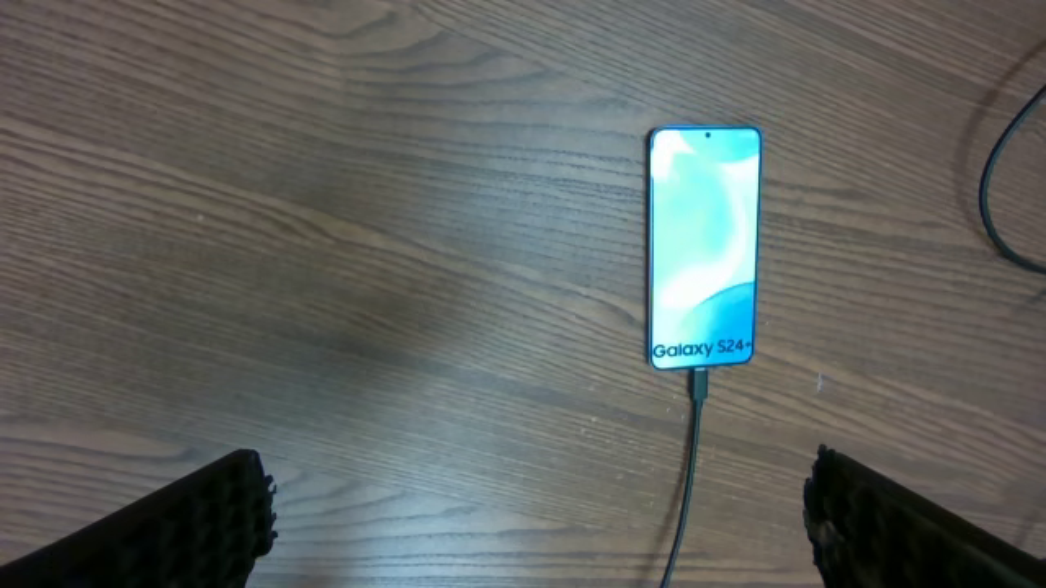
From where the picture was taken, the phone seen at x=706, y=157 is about 335 mm away.
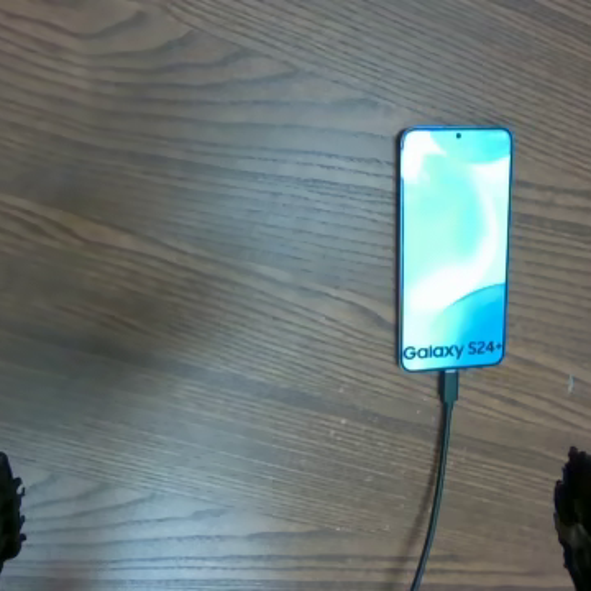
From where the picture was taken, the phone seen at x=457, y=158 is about 334 mm away.
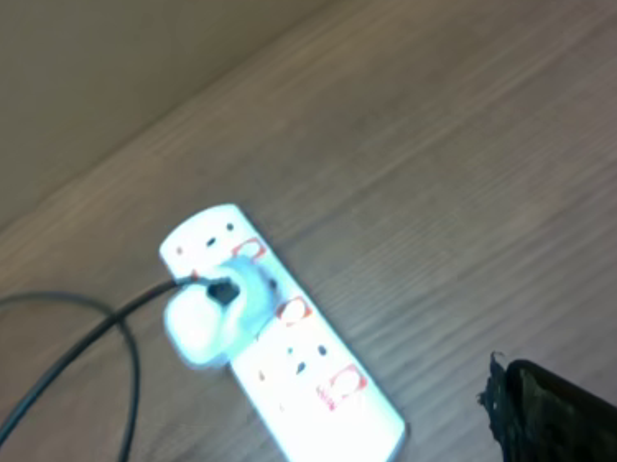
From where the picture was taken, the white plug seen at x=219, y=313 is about 326 mm away.
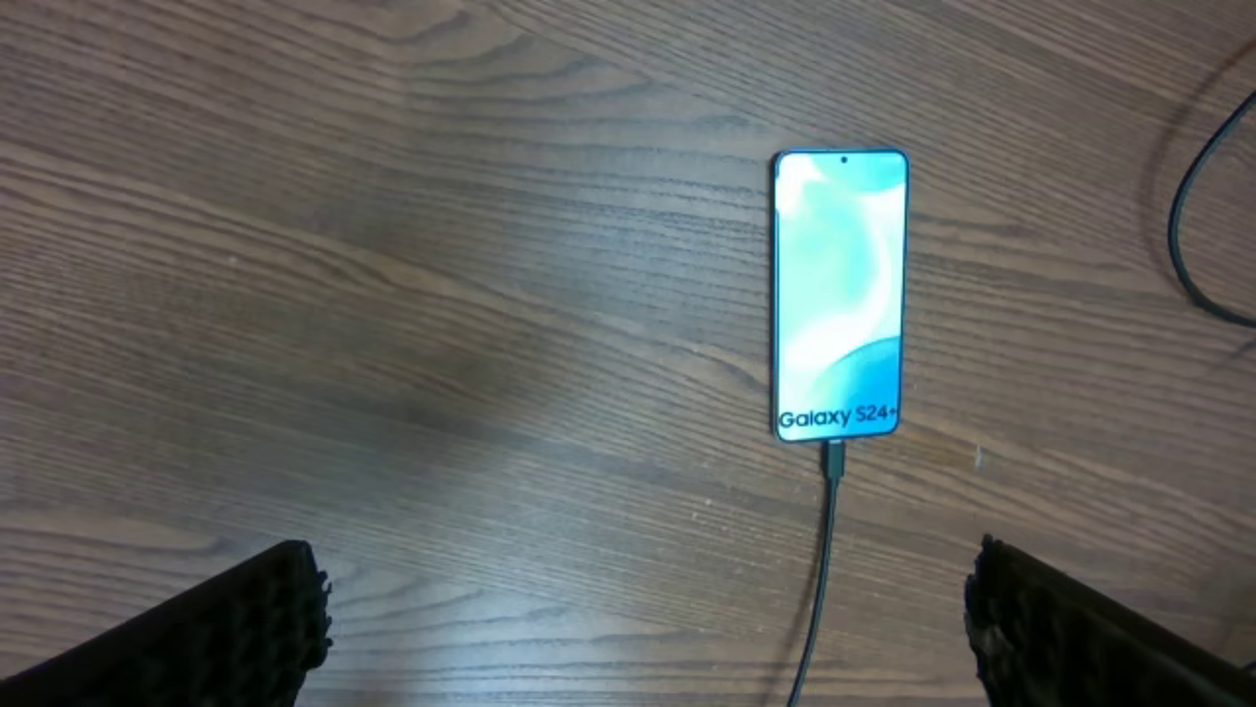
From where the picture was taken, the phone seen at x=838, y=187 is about 335 mm away.
